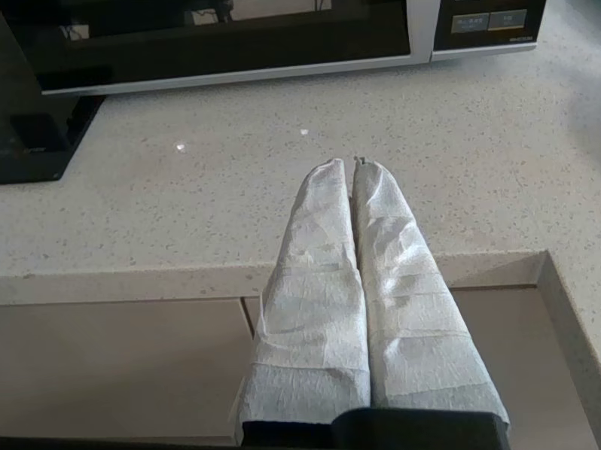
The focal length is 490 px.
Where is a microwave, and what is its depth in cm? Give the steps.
Position in the image: (143, 10)
Opposite edges: (1, 12), (542, 12)
Size in pixels = 542 − 1 = 541 px
True size ≈ 48.5 cm
Depth = focal length × true size / size in pixels = 490 × 48.5 / 541 = 43.9 cm
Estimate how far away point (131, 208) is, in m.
0.40
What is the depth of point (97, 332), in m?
0.40
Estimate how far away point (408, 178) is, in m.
0.38
